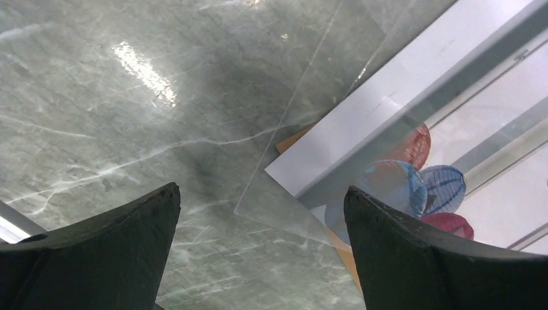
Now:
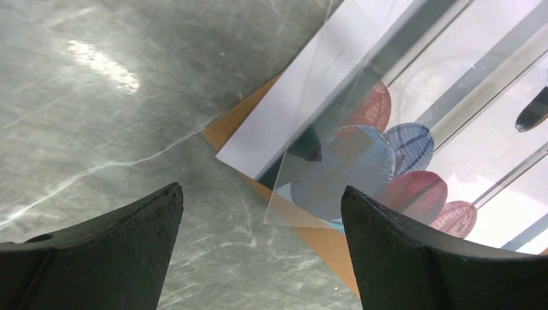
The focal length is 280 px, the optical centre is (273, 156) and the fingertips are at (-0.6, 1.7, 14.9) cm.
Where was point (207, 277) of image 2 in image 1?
[251, 272]
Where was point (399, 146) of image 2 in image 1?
[432, 186]
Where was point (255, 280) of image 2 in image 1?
[295, 285]
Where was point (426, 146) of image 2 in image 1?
[458, 189]
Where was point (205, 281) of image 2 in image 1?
[248, 275]
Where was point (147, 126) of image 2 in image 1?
[245, 111]
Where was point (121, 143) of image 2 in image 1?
[218, 123]
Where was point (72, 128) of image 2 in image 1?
[181, 100]
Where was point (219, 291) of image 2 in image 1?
[257, 289]
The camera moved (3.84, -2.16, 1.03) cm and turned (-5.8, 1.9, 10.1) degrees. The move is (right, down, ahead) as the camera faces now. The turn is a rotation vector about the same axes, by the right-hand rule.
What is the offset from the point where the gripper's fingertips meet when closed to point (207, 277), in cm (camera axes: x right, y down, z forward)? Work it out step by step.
In image 1: (251, 272)
Lens distortion: small
Without the rotation = (251, 272) rotated by (5.8, -1.9, -10.1) degrees = (260, 243)
Shift in x = 260 - 207 = 53 px
Pixels from centre = 260 - 273 = -13 px
Depth = (focal length * move right - pixels from centre * move ahead) / shift = (280 * 3.84 - (-13) * 1.03) / 53 = (1075.2 - (-13.39)) / 53 = 1088.59 / 53 = 20.5 cm
Right of the camera = (x - centre x) * depth / focal length = (207 - 273) * 20.5 / 280 = -4.8 cm
Down from the camera = (y - centre y) * depth / focal length = (277 - 156) * 20.5 / 280 = 8.9 cm
Offset = (right, down, depth) - fingertips = (-4.8, 8.9, 20.5) - (-0.6, 1.7, 14.9) = (-4.2, 7.2, 5.6) cm
Would the fingertips close on that exact spot? no
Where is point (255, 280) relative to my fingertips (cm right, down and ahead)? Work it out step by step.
In image 1: (295, 285)
Lens distortion: small
Without the rotation = (295, 285) rotated by (5.8, -1.9, -10.1) degrees = (304, 247)
Shift in x = 304 - 255 = 49 px
Pixels from centre = 304 - 273 = 31 px
Depth = (focal length * move right - pixels from centre * move ahead) / shift = (280 * 3.84 - 31 * 1.03) / 49 = (1075.2 - 31.93) / 49 = 1043.27 / 49 = 21.3 cm
Right of the camera = (x - centre x) * depth / focal length = (255 - 273) * 21.3 / 280 = -1.4 cm
Down from the camera = (y - centre y) * depth / focal length = (280 - 156) * 21.3 / 280 = 9.4 cm
Offset = (right, down, depth) - fingertips = (-1.4, 9.4, 21.3) - (-0.6, 1.7, 14.9) = (-0.8, 7.7, 6.4) cm
Would the fingertips close on that exact spot? no
